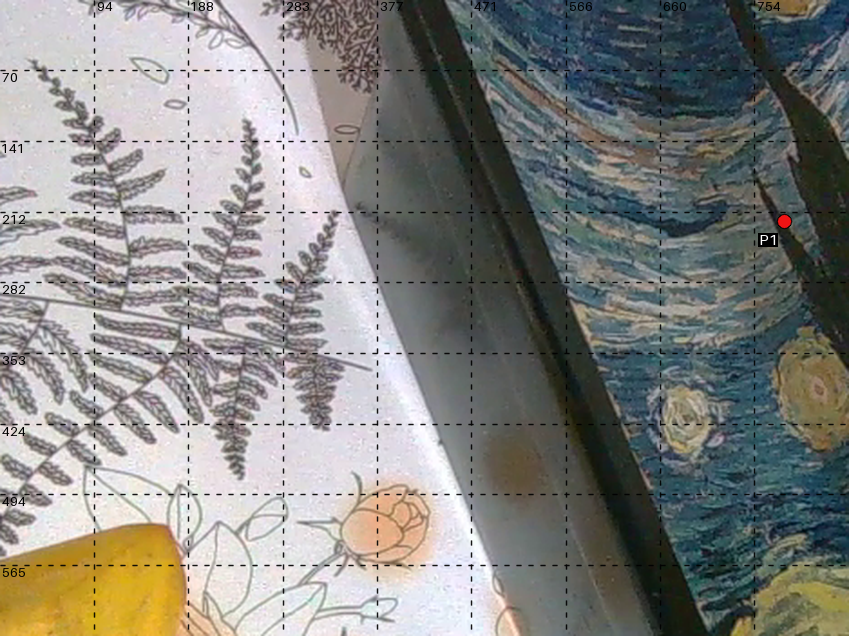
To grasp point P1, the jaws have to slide right.
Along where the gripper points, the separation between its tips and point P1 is 2.5 cm.
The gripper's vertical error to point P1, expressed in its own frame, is 3.8 cm up.
